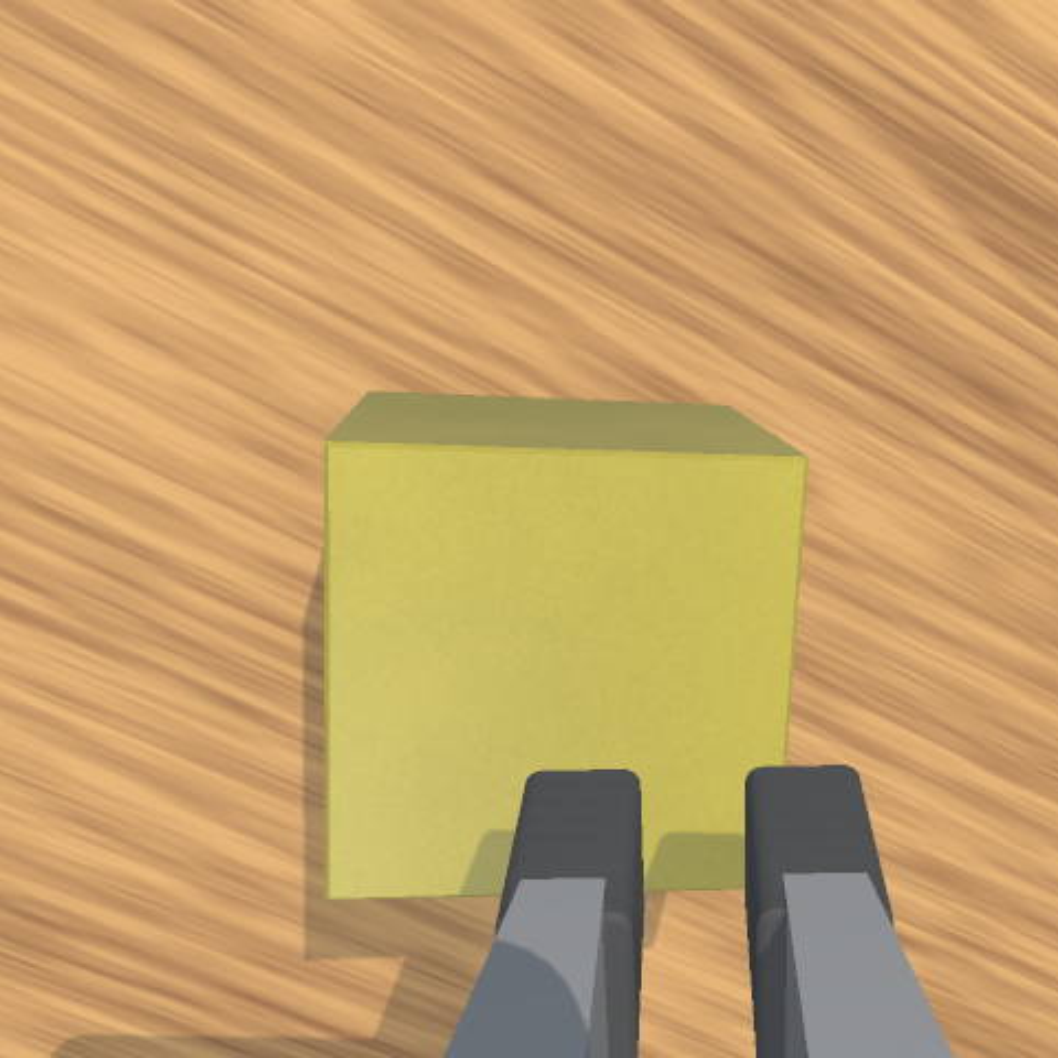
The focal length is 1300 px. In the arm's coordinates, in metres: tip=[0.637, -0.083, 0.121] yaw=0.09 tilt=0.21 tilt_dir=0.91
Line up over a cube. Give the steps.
Cube: pixel (549, 629)
Where the gripper would land: (662, 749)
Gap right in the image ~ -0.013 m
Gap up in the image ~ 0.014 m
Image right, in the arm's axes = (cos(yaw), sin(yaw)) = (cos(0.09), sin(0.09)) = (0.996, 0.090)
Image up, in the arm's axes = (-sin(yaw), cos(yaw)) = (-0.090, 0.996)
Move = gap right * image right + gap up * image up = -0.013 * (0.996, 0.090) + 0.014 * (-0.090, 0.996) = (-0.014, 0.013) m
Goal = tip + move = (0.637, -0.083) + (-0.014, 0.013) = (0.623, -0.070) m
Length of the move = sqrt((-0.014)**2 + 0.013**2) = 0.019 m
Lined up to begin with (within 0.02 m)? 0.019 < 0.02, so yes
